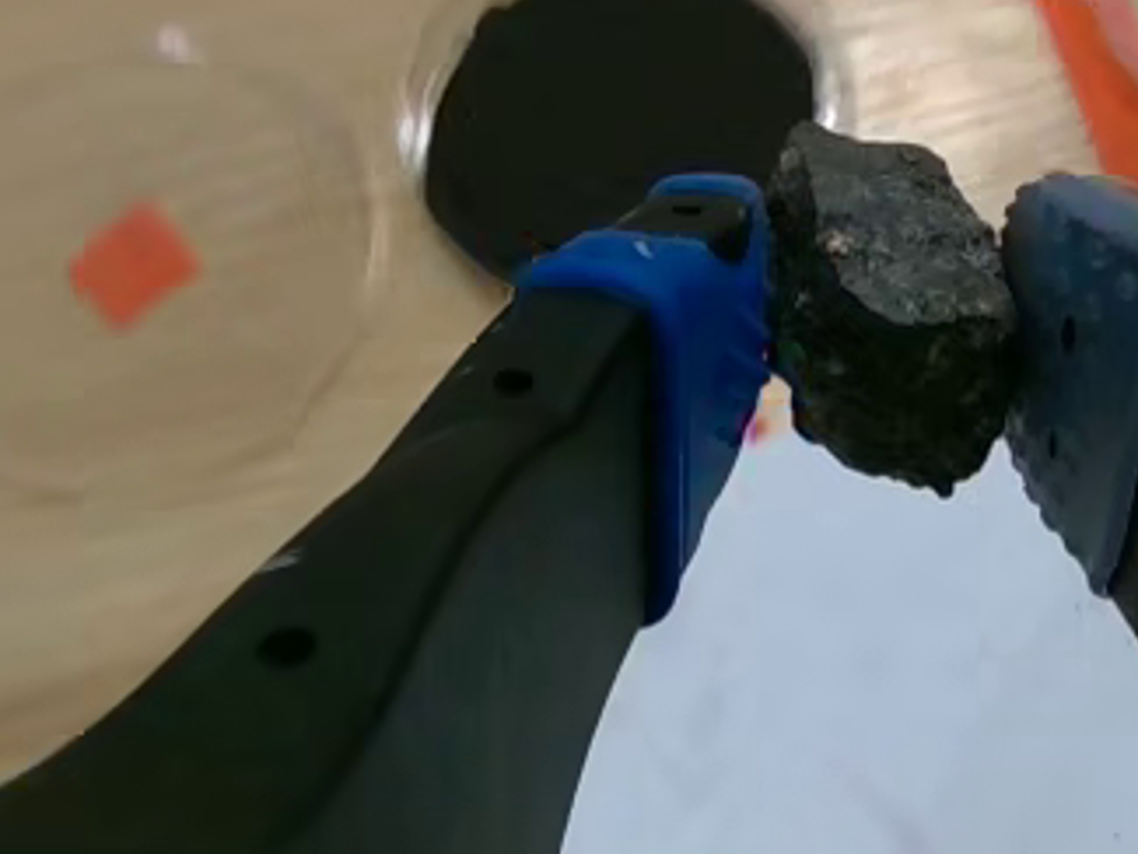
Next: overall length of the dark rough mineral. Give it in cm. A rough figure will do. Just the number.
4
How far are the white paper at (1038, 789) and the dark rough mineral at (891, 302) from each other? Give it in cm. A rough figure will do. Just the number.
13
is the dark rough mineral over 6 centimetres wide
no
